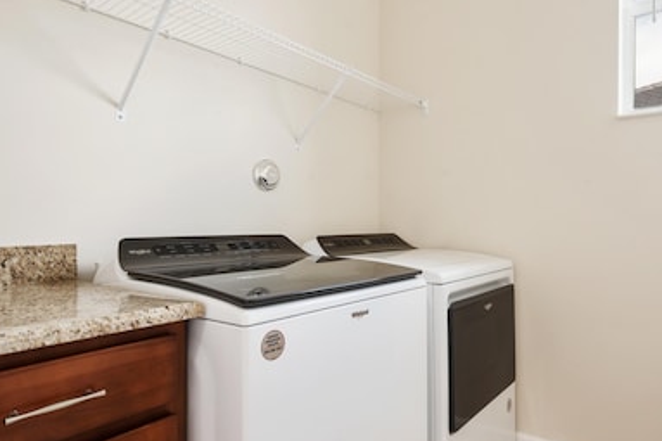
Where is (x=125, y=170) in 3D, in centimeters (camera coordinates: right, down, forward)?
(-63, -16, 147)

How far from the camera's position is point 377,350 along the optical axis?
1166mm

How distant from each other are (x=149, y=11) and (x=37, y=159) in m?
0.59

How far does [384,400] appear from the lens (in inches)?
46.7

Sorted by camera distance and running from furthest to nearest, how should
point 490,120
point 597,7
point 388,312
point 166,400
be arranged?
point 490,120 → point 597,7 → point 388,312 → point 166,400

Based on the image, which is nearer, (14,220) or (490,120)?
(14,220)

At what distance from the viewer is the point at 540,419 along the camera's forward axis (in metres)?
1.83

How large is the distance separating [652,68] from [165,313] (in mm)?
1939

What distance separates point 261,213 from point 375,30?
4.40 ft

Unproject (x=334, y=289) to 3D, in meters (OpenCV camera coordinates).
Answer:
(0.02, 0.17, 1.06)

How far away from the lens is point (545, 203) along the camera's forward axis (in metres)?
1.80

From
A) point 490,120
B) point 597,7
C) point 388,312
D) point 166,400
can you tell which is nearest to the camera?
point 166,400

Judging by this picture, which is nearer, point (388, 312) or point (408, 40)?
point (388, 312)

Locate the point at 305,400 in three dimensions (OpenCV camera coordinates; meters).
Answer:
(-0.05, 0.40, 0.99)

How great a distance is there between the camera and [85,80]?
1.39 metres

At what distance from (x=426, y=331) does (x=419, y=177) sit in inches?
42.8

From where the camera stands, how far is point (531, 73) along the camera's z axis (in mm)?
1848

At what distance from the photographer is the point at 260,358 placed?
910mm

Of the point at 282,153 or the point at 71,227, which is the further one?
the point at 282,153

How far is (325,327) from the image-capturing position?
1033 mm

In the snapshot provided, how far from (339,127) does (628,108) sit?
131cm

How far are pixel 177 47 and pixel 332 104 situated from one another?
2.66 feet

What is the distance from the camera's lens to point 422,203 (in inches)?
88.4
